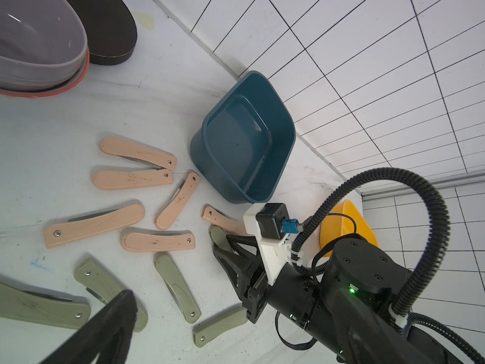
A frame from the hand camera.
the blue box near (202, 164) L/R of the jaws: left
approach-axis distance from the fingertips to the blue box near (202, 164): 23 cm
